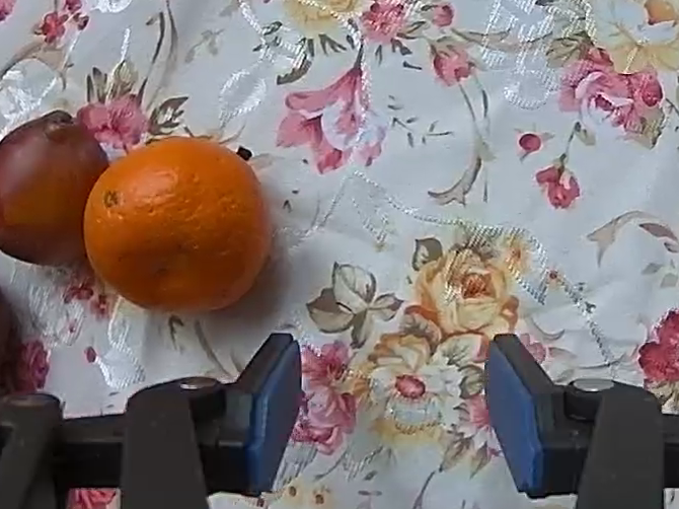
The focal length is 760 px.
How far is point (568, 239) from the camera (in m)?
0.178
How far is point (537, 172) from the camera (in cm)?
18.1
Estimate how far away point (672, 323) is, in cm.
17.4
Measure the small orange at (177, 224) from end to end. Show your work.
True size ≈ 3.8 cm
Edges: (177, 138), (177, 310)
Apparent size = 310 − 138 = 172 px
